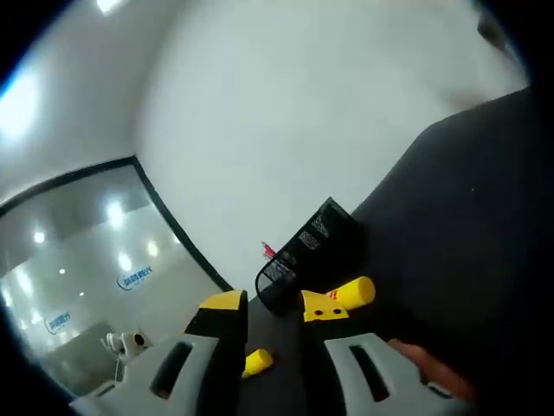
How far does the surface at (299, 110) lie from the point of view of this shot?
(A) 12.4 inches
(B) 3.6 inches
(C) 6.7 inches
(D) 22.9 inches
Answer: (D)
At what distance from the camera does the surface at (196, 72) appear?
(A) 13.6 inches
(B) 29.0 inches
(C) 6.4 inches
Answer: (B)
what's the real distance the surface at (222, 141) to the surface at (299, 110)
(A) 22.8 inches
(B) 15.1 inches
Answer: (B)
